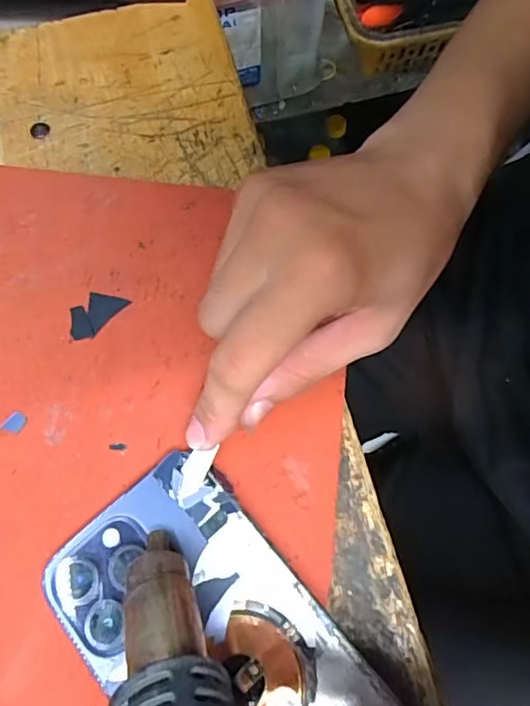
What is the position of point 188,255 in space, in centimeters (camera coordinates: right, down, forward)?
(-3.8, -5.0, 26.4)

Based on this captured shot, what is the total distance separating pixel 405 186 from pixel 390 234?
2.8cm

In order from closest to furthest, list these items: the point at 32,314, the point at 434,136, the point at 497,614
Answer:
1. the point at 434,136
2. the point at 32,314
3. the point at 497,614

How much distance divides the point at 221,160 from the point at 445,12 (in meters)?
0.300

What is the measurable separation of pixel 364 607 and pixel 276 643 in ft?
0.126

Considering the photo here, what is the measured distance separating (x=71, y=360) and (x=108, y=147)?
4.88 inches

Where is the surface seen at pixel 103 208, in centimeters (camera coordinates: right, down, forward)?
(-8.2, -7.6, 26.9)

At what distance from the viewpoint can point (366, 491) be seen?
9.45 inches

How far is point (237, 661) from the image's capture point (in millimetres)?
211

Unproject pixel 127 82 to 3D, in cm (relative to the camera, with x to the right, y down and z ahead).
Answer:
(-8.1, -16.0, 30.2)

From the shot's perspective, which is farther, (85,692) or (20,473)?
(20,473)

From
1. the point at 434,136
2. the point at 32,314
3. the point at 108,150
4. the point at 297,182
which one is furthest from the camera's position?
the point at 108,150

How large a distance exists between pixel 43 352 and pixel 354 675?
0.181 m

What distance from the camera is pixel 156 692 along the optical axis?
159 millimetres

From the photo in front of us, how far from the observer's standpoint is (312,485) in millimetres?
236

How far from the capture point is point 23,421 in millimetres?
241

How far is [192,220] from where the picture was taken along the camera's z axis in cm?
26.9

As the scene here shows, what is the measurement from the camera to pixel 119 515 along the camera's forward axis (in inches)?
8.83

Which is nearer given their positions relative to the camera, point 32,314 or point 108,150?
point 32,314

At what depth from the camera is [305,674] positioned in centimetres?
21.0

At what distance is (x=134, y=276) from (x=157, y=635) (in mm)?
153

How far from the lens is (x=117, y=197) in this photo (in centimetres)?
27.2
